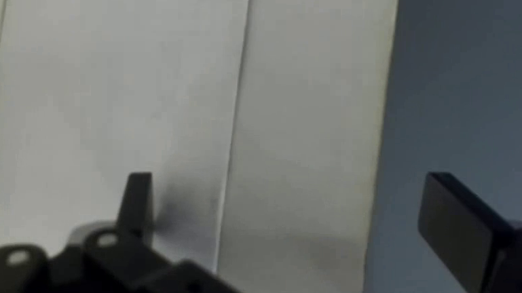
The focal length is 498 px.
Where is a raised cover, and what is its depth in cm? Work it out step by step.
Pixel: (311, 73)
Edge pixels: (240, 84), (384, 101)
Size in the image = sqrt((384 - 240)^2 + (101 - 84)^2) = 145 px
True size: about 4.0 cm
Distance = focal length * true size / size in the image = 498 * 4.0 / 145 = 13.7 cm
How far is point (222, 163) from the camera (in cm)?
14.8
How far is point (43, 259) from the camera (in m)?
0.106
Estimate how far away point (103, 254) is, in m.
0.110
